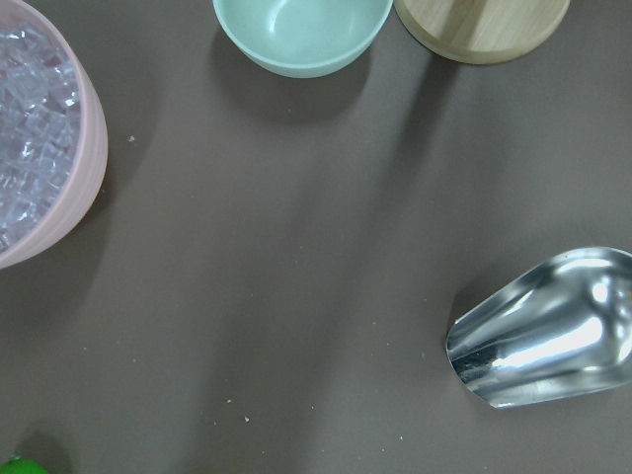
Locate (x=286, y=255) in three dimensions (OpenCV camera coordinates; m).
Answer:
(-0.024, 0.016, 0.365)

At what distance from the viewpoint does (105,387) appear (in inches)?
14.11

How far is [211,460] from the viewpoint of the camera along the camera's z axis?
0.348 m

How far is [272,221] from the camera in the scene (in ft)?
1.211

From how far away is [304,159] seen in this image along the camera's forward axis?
0.375m

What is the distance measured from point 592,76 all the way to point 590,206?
10.9cm

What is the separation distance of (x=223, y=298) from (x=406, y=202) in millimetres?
165

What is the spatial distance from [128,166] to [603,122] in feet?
1.278

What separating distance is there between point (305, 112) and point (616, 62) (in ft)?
0.847

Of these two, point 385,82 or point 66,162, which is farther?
point 385,82

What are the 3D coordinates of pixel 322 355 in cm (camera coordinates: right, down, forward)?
(0.4, 9.3, 35.4)

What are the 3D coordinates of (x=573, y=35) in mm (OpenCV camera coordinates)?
(212, -166, 377)

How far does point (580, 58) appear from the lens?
1.228ft

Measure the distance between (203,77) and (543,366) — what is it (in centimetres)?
35.1

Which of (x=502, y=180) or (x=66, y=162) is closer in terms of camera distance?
(x=66, y=162)

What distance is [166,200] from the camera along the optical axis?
1.231 ft

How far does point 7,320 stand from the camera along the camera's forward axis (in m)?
0.369

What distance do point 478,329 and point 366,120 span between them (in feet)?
0.609

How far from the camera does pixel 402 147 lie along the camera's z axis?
0.372m

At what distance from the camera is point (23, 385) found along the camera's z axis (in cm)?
36.2
